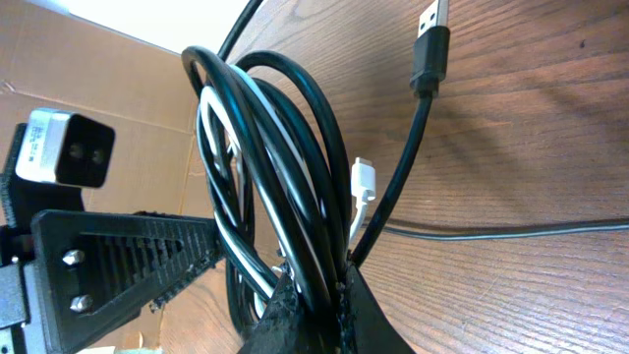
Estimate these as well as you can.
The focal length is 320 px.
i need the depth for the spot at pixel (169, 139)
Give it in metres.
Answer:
It's 0.891 metres away.
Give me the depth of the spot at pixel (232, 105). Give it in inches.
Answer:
3.4 inches.
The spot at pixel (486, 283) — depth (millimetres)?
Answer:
It's about 201 millimetres away.
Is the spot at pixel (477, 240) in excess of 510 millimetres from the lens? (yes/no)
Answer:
No.
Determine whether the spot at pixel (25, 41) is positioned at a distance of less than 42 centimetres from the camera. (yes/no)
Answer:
No.
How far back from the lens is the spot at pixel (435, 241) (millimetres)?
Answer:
Maybe 236 millimetres.
